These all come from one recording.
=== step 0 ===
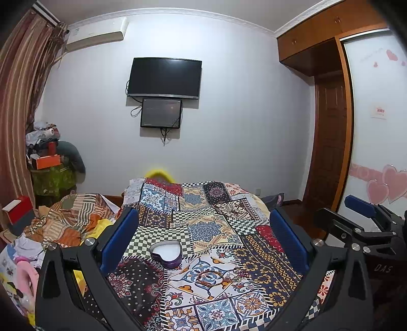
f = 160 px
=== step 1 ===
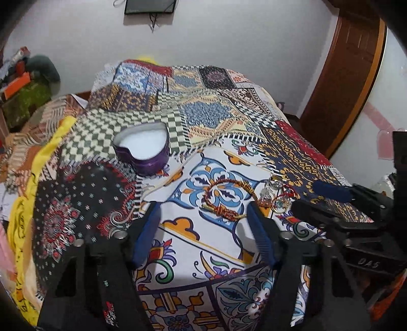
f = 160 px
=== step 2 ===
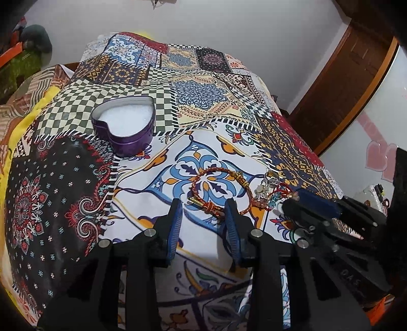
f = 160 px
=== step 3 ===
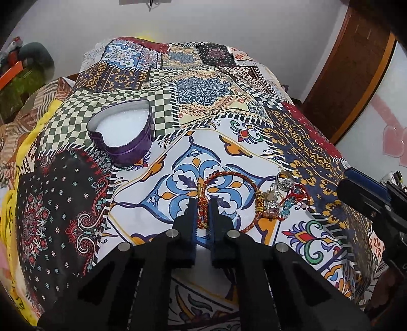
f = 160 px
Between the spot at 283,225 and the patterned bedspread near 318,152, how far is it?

0.2 metres.

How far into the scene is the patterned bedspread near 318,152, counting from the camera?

0.2 metres.

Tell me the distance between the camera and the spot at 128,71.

0.4 metres.

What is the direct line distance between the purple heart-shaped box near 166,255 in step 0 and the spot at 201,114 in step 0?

1.4 metres.

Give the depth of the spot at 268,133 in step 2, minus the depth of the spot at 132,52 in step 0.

-0.9 metres.

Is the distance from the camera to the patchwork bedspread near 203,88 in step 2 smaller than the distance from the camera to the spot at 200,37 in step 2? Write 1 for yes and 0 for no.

1

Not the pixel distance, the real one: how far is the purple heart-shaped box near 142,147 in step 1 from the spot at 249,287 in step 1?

0.2 metres.

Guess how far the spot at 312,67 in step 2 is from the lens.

1.4 metres.

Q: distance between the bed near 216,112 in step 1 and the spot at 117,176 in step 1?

0.3 metres.

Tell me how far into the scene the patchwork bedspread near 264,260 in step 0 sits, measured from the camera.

0.4 metres.

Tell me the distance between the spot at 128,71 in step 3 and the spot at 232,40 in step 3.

1.2 metres.

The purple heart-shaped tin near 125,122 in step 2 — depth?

0.2 metres.

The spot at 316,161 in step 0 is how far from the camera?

1.8 metres.

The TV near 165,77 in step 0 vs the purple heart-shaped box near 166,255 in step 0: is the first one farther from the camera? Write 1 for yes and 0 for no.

1

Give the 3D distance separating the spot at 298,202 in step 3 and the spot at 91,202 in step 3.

0.2 metres.

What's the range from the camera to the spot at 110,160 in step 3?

0.2 metres.

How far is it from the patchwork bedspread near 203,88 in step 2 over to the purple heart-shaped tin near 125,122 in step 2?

0.2 metres.

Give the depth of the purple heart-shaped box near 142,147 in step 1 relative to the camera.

0.2 metres.

